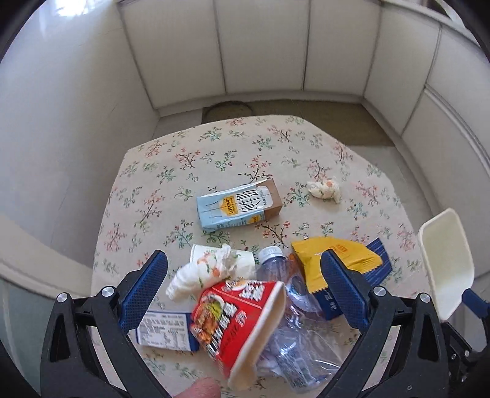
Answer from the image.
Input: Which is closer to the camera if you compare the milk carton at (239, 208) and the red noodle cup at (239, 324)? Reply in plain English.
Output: I'd say the red noodle cup.
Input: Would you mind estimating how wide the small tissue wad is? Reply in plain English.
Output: I'd say 33 mm.
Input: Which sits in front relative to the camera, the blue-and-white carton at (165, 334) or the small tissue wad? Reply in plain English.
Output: The blue-and-white carton, by the look of it.
